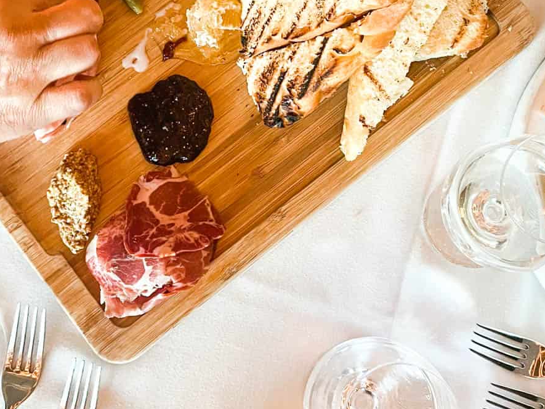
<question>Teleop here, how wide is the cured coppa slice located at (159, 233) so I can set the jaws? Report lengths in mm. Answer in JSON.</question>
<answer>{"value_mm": 65}</answer>
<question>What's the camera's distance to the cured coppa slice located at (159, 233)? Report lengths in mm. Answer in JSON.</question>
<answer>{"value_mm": 689}</answer>
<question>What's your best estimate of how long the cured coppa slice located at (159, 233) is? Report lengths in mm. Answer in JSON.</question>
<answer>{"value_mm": 96}</answer>
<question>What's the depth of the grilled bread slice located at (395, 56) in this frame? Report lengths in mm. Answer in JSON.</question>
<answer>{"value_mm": 715}</answer>
